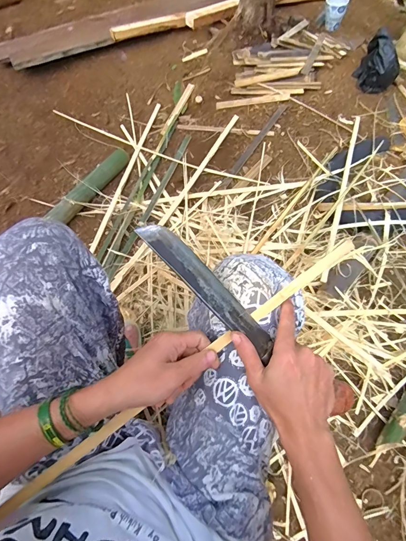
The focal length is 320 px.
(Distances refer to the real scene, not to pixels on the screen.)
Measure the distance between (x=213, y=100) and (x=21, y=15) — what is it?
1.107m

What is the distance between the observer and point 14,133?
1138mm

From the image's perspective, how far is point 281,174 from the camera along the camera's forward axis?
1012mm

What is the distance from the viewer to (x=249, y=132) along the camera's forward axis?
1.053 meters

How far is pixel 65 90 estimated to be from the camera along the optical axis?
1.236 meters

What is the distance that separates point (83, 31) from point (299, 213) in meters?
1.249

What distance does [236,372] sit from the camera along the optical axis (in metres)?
0.408

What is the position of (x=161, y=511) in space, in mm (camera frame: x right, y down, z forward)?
(-50, 291, 406)

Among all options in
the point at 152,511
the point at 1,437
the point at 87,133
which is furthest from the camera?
the point at 87,133

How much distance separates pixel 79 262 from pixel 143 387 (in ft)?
0.627

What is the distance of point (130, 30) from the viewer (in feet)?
4.086

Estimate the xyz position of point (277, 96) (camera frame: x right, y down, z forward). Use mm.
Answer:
(259, -601, 1081)

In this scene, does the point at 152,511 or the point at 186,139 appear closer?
the point at 152,511

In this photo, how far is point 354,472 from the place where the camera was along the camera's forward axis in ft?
2.304

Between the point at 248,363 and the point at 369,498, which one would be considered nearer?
the point at 248,363

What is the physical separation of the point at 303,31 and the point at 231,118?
1.597 ft

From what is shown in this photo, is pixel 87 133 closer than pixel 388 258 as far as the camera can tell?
No

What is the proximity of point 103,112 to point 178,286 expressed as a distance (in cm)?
75.4

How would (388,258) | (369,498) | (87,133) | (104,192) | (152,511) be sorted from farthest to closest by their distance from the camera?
1. (87,133)
2. (104,192)
3. (388,258)
4. (369,498)
5. (152,511)

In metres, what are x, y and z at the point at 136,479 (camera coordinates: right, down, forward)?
(-0.083, 0.266, 0.427)

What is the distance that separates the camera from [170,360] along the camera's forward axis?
1.264ft

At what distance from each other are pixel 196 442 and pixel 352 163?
0.925 m

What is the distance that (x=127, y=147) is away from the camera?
1090 millimetres
